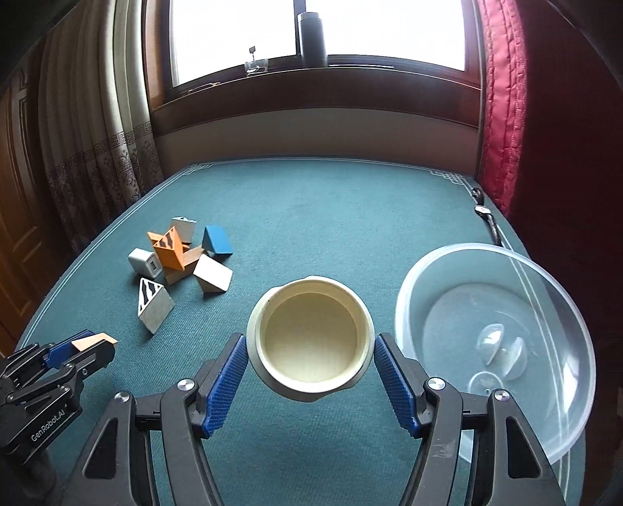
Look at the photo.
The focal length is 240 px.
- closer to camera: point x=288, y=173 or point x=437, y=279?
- Point x=437, y=279
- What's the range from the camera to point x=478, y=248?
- ~20.9 centimetres
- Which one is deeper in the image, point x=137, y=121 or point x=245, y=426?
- Point x=137, y=121
